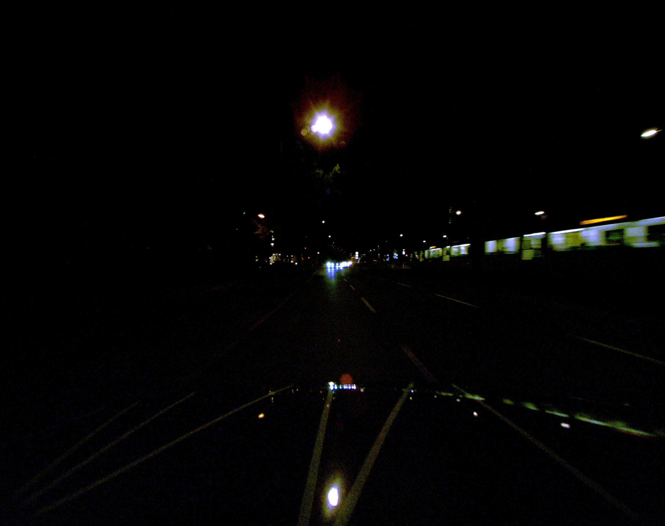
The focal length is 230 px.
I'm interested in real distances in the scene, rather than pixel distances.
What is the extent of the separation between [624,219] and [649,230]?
8.33 feet

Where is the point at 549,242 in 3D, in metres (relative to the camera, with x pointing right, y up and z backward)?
(11.96, 1.25, -12.91)

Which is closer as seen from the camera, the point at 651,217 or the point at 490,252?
the point at 651,217

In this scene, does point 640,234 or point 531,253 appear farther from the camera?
point 531,253

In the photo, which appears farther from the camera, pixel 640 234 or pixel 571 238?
pixel 571 238

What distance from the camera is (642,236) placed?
10.8 meters

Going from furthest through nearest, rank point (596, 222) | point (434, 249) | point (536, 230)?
point (434, 249), point (536, 230), point (596, 222)

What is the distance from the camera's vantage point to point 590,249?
10.8 meters

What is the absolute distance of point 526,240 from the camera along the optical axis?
572 inches

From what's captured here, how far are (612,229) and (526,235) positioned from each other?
3.43 meters

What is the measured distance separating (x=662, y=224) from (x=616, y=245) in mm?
1739

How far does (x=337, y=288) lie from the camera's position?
15.1 metres

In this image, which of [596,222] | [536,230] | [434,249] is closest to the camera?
[596,222]

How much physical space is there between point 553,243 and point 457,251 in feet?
35.8

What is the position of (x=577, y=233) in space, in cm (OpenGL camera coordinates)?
(1400, 185, -1343)

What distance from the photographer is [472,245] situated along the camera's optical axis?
66.5 ft

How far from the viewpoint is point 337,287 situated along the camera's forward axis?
1597 cm

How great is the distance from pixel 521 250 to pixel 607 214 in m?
7.82

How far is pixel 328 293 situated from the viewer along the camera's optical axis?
13045 millimetres

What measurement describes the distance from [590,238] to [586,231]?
249 cm

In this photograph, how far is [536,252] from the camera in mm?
13672

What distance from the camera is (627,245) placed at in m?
9.53

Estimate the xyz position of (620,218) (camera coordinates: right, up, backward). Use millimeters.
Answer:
(11938, 1937, -9724)
